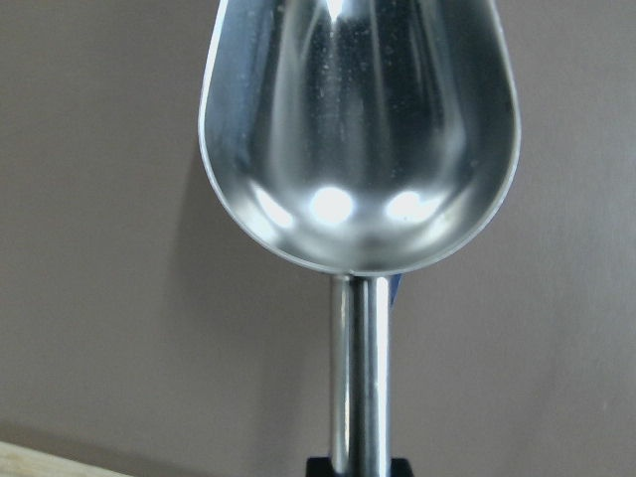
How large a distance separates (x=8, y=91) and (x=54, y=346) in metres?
0.128

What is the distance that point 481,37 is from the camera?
0.456 feet

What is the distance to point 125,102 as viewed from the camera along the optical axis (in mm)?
227

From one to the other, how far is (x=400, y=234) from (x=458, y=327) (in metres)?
0.123

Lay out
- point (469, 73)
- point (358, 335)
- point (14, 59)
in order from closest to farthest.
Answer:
1. point (358, 335)
2. point (469, 73)
3. point (14, 59)

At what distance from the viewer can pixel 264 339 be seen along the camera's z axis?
0.231 meters

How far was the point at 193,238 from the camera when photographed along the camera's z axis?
0.229 metres

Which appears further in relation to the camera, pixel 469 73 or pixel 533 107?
pixel 533 107

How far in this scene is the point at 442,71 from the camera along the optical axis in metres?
0.138

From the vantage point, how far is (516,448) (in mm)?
235

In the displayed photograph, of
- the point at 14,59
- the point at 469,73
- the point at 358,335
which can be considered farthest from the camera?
the point at 14,59

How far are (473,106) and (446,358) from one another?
0.140 metres

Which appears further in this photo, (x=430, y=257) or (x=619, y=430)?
(x=619, y=430)

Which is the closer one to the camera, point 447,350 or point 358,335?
point 358,335

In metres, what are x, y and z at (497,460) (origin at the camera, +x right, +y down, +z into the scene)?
(0.091, 0.115, 0.235)

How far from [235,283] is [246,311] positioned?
0.60 inches

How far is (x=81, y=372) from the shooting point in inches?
9.01

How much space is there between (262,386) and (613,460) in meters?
0.185

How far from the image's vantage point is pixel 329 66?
0.455ft

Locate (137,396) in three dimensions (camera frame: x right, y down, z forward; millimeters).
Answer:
(-91, 80, 230)

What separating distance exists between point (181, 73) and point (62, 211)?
0.297 feet

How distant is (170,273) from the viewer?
229mm

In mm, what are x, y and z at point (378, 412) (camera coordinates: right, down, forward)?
(15, 45, 118)
